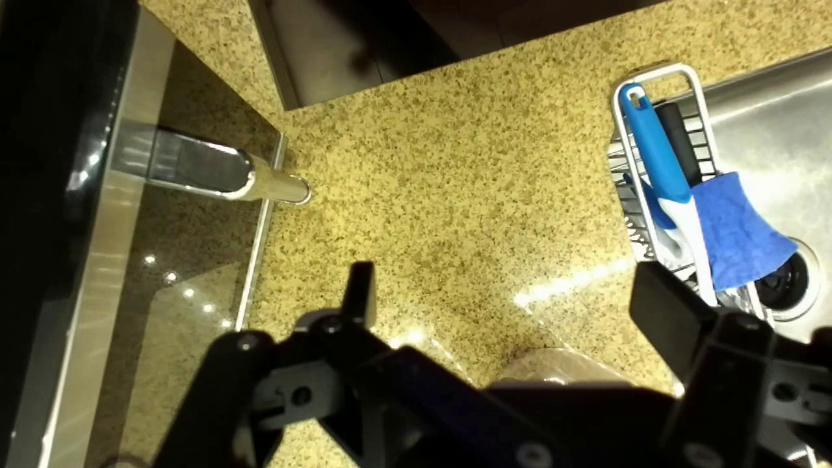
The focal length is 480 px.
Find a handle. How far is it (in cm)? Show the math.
Position in the image: (671, 187)
Edge pixels: (625, 85), (678, 202)
Size in the image = √((678 - 625)² + (202 - 85)²) = 128 px
Actual size ≈ 11.8 cm
Depth = focal length · actual size / size in the image = 480 · 11.8 / 128 = 44.2 cm
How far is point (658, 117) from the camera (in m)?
0.466
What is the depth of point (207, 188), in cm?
16.9
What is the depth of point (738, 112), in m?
0.626
